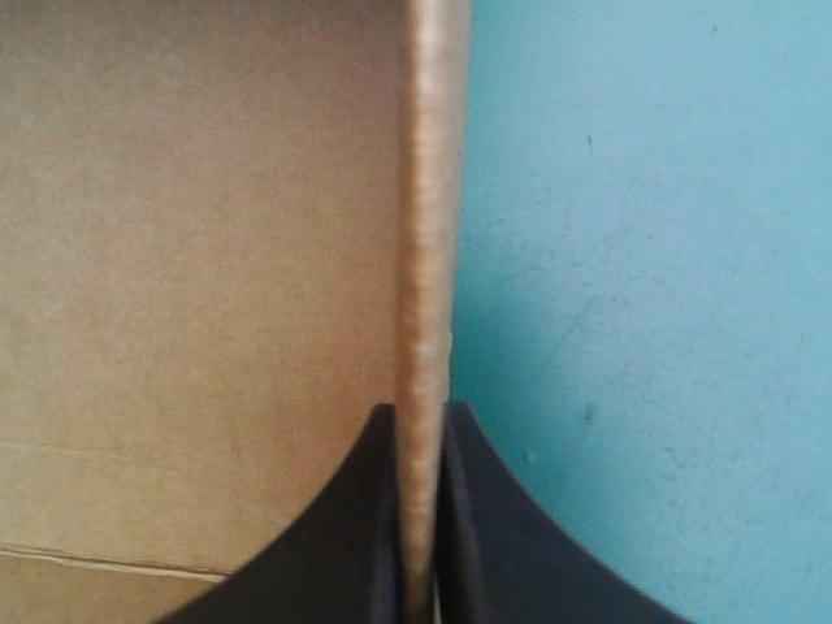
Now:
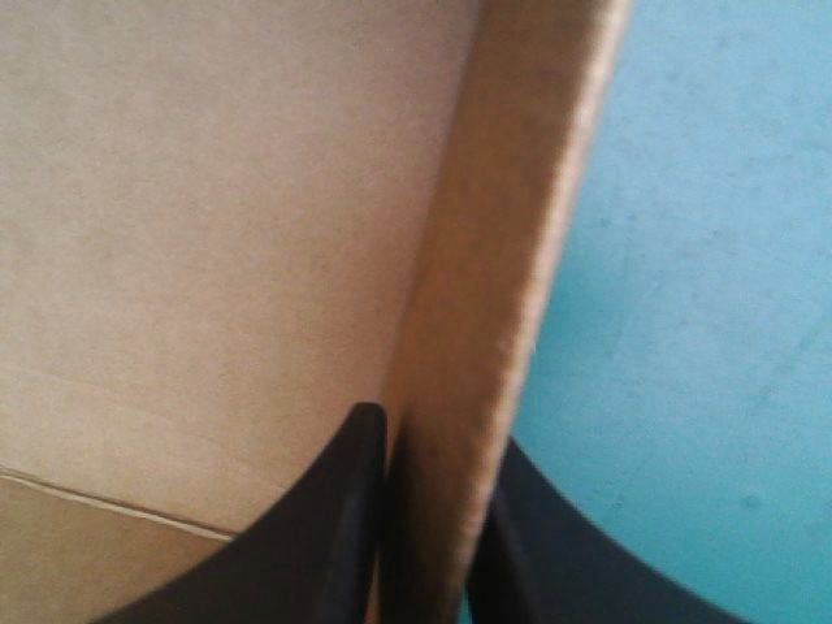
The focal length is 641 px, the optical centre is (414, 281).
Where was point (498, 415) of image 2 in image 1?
moved
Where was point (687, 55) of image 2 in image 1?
[474, 232]
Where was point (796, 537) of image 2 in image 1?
[554, 479]
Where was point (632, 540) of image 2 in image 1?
hidden
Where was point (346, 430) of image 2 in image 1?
on the gripper
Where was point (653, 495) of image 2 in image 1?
hidden
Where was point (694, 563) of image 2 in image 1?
hidden
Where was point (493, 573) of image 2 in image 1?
on the gripper
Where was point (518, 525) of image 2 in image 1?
on the gripper
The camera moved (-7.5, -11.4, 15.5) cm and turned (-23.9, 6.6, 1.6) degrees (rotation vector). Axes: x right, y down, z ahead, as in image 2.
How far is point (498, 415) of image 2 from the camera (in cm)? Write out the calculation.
Same point in image 1: it moved, so can't triangulate
Estimated depth: about 7.6 cm
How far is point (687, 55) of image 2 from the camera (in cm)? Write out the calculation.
Same point in image 1: (474, 232)
Lens distortion: small
Corrected for the turn = (474, 232) rotated by (23.9, -6.6, -1.6) degrees = (396, -64)
Disparity in x = 396 - 687 = -291 px
Pixels from centre = 396 - 414 = -18 px
Depth = (focal length * move right - pixels from centre * move ahead) / disparity = (641 * (-7.5) - (-18) * 15.5) / (-291) = (-4807.5 - (-279)) / (-291) = -4528.5 / (-291) = 15.6 cm
